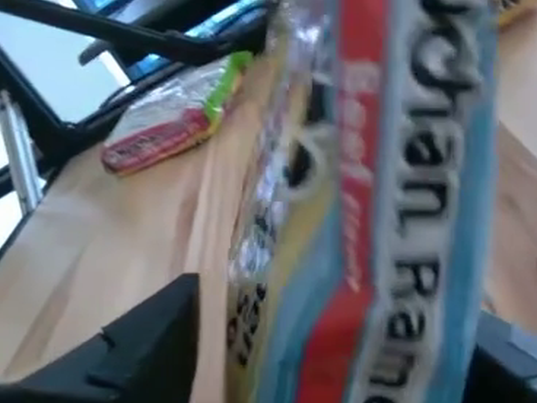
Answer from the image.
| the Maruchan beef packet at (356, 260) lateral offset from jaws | 3 millimetres right. |
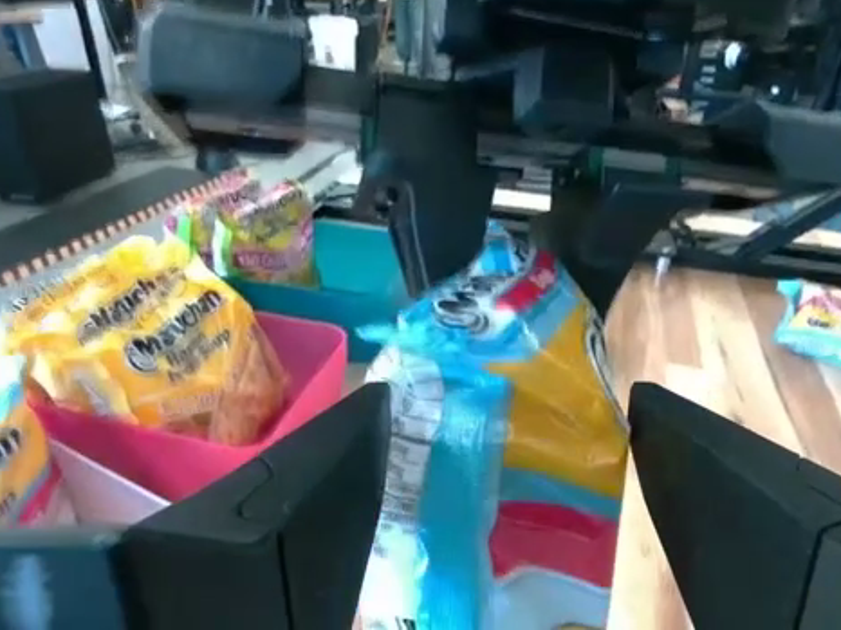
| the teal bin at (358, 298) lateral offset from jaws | 92 millimetres left. |
